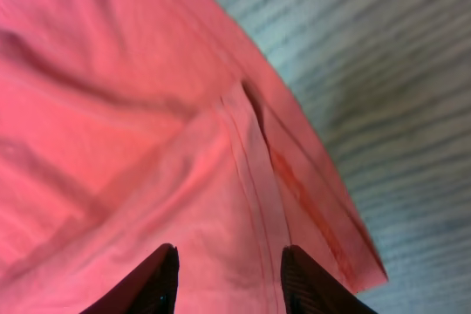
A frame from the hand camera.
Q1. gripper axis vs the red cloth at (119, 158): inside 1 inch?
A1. no

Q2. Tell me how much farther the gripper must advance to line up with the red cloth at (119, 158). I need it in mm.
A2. 91 millimeters

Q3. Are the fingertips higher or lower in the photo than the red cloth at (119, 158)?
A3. lower

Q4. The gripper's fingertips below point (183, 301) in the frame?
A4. no

